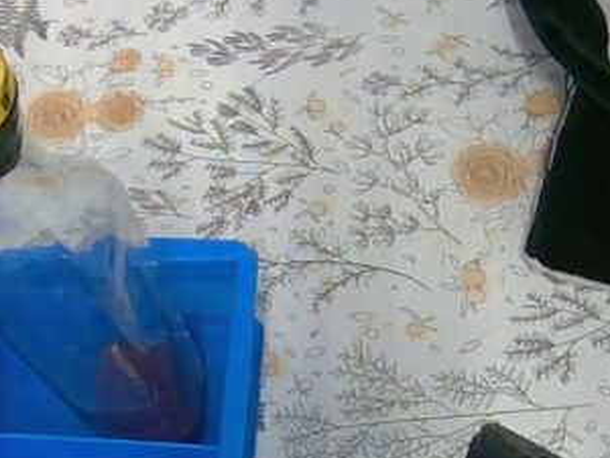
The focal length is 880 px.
Straight-line distance, the spot at pixel column 147, row 133 to the spot at pixel column 245, row 88 in centimetres? Round it. 7 cm
Is the spot at pixel column 238, row 383 at less than 20 cm from the camera? True or false? false
What is the depth value of the spot at pixel column 444, row 5 in centimetres? Round it. 57 cm
Does the spot at pixel column 135, row 438 lie beyond 25 cm of the camera? True or false? true
Which one is more in the foreground, the spot at pixel column 147, row 133 or the spot at pixel column 110, row 448? the spot at pixel column 110, row 448
Straight-line distance, the spot at pixel column 415, row 436 to the spot at pixel column 135, row 438 in centimetres? Round it. 14 cm
